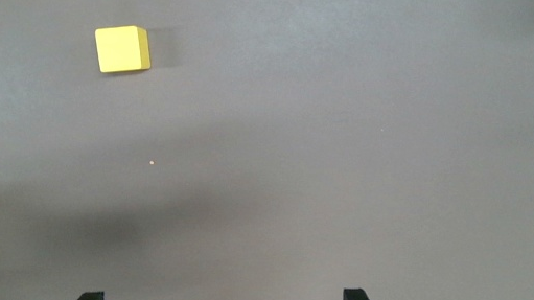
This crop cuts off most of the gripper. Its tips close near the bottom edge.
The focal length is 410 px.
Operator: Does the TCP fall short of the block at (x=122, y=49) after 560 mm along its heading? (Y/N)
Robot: N.
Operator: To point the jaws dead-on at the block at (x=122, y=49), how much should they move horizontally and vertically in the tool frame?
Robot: Aligning the claw with the block at (x=122, y=49) in the gripper's own frame takes 5.4 in to the left and 5.5 in up.
